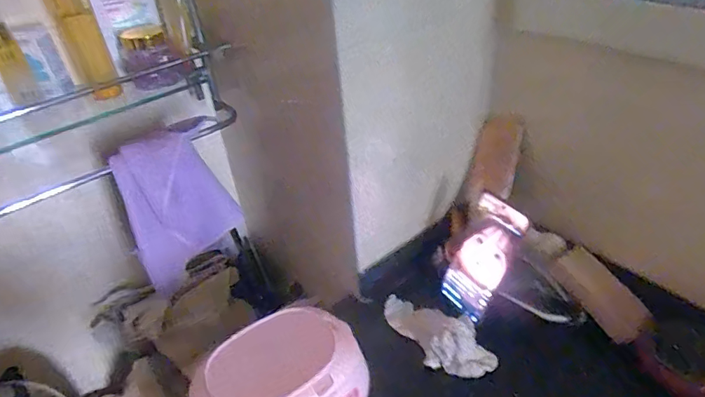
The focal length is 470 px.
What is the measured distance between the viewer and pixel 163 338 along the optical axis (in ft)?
2.725

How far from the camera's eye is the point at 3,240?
66.0 centimetres

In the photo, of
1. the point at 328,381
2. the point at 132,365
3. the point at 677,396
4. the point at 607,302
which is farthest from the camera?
the point at 132,365

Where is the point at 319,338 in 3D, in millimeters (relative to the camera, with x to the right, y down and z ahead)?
(-33, 137, 463)

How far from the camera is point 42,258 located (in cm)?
70.6

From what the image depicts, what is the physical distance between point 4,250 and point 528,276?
72.2 cm

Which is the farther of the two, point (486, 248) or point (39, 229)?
point (39, 229)

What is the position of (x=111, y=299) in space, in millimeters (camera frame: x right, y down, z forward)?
(-399, 168, 783)

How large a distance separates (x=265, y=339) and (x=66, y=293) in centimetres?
46.3

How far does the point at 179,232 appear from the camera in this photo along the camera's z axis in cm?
76.7

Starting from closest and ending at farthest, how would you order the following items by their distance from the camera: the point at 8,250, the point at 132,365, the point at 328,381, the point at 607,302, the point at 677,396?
the point at 328,381 → the point at 677,396 → the point at 607,302 → the point at 8,250 → the point at 132,365

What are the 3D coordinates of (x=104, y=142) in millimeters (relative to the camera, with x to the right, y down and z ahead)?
(-296, -67, 565)

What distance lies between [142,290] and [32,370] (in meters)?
0.196

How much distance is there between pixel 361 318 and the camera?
0.642 meters

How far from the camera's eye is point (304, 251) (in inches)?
38.84

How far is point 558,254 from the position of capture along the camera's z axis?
0.613m

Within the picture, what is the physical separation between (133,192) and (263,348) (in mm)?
337

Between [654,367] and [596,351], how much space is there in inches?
2.29

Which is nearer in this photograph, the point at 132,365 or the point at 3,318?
the point at 3,318

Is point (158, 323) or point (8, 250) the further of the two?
point (158, 323)

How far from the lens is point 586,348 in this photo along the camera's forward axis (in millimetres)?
567

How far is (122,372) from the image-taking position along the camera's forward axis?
81.8 cm

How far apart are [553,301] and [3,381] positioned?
2.494 ft
